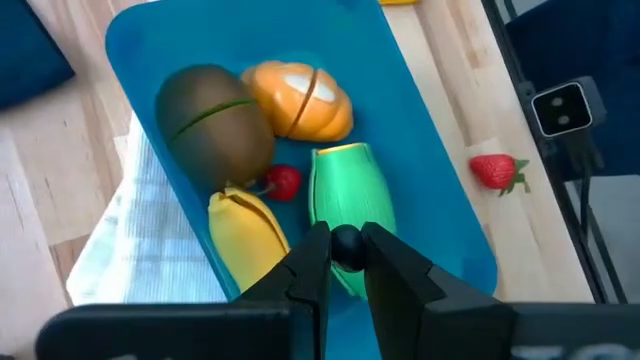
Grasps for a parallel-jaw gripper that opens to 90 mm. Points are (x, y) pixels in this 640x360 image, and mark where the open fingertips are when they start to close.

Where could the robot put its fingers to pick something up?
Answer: [[465, 168], [526, 181]]

